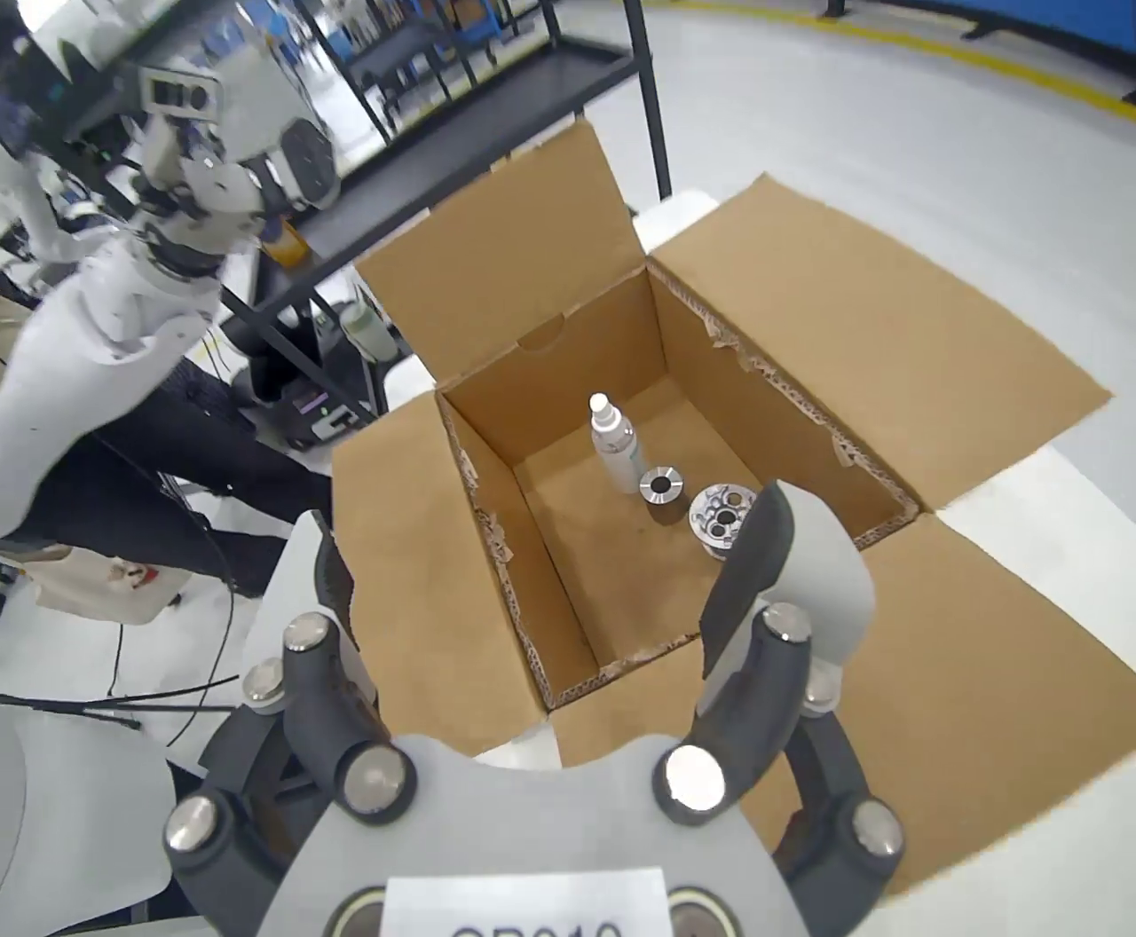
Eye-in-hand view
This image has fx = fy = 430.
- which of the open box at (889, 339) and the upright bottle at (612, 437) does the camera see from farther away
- the upright bottle
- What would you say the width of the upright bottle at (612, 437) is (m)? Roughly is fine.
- 0.04 meters
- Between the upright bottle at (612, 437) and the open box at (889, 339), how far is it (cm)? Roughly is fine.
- 20 centimeters
